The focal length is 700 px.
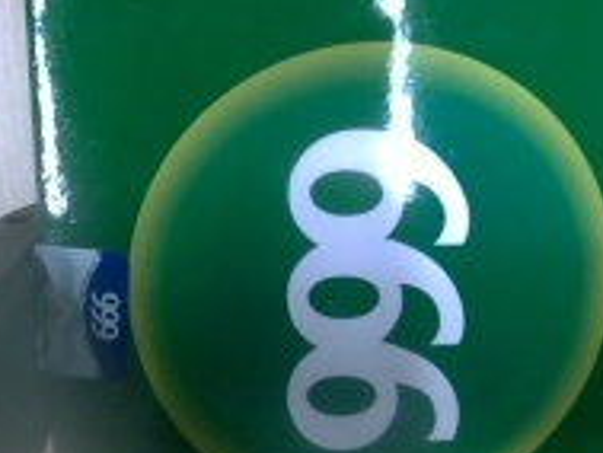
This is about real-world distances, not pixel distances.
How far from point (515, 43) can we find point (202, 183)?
0.037 m

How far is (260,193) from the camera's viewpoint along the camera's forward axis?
77 mm

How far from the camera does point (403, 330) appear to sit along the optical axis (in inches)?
3.13

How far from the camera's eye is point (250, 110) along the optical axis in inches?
2.95

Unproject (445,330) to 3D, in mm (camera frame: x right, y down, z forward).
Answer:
(16, 12, 80)

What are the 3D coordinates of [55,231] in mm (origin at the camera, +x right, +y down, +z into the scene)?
(-28, 1, 79)

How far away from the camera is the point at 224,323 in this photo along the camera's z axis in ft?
0.263

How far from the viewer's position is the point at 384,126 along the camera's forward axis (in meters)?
0.075

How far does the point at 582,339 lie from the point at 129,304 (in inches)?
2.06

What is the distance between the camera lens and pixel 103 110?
0.076 m

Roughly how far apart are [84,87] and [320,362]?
41mm

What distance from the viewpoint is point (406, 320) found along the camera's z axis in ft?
0.260

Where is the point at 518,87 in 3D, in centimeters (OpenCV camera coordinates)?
(2.3, -1.5, 7.4)

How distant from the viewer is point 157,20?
7.3cm

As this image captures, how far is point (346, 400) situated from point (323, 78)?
0.037 meters

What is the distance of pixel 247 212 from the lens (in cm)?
7.7
